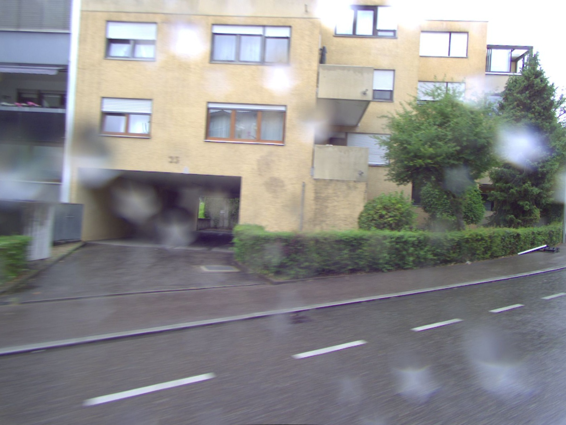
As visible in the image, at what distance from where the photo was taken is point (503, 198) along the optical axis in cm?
1785

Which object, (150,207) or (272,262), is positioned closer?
(272,262)

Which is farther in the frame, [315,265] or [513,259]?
[513,259]

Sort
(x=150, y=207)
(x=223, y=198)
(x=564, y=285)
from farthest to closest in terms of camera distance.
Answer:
1. (x=223, y=198)
2. (x=150, y=207)
3. (x=564, y=285)

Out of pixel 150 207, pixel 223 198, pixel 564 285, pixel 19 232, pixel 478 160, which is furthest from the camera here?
pixel 223 198

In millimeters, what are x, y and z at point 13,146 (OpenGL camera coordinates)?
(-11534, 2707, -14965)

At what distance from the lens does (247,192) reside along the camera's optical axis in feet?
41.4

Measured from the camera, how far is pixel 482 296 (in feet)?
37.8

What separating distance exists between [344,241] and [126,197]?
40.8 feet

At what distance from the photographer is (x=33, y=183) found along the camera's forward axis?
13095mm

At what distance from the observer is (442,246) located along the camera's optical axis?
10.5m

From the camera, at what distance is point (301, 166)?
12.5 metres

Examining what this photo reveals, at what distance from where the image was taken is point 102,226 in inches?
592

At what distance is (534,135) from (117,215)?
65.2ft

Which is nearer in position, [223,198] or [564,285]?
[564,285]

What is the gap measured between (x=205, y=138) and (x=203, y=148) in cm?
37

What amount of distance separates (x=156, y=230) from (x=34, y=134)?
331 inches

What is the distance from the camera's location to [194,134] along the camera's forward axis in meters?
12.7

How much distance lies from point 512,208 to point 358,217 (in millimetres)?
12512

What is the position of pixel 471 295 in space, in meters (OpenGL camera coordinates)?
(6.11, -2.60, -11.28)

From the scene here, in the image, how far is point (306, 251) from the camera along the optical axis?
8059 mm

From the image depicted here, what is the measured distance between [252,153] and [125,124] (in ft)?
16.2

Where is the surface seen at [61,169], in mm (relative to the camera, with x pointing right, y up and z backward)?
(-8231, 1545, -12982)
